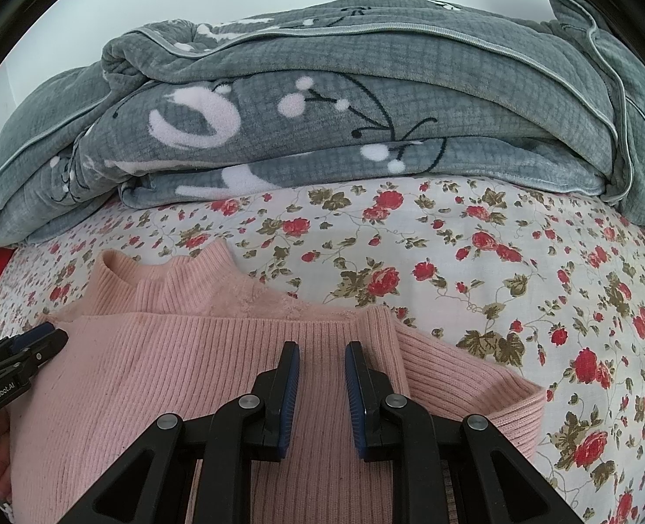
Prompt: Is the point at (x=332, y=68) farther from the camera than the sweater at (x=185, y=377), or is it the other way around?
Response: The point at (x=332, y=68).

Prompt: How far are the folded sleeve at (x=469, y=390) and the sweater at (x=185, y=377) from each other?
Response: About 13.3 cm.

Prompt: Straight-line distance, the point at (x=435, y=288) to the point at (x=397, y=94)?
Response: About 15.1 cm.

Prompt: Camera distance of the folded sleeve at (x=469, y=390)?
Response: About 9.4 cm.

